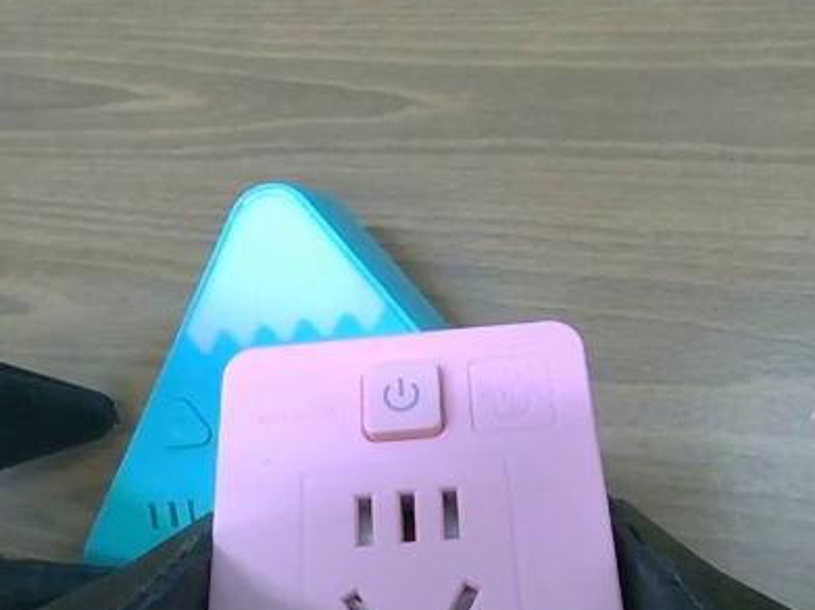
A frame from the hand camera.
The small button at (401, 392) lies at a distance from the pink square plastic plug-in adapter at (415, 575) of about 28 millimeters.
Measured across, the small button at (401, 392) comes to 12 millimeters.
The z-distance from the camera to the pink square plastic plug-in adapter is 118 millimeters.
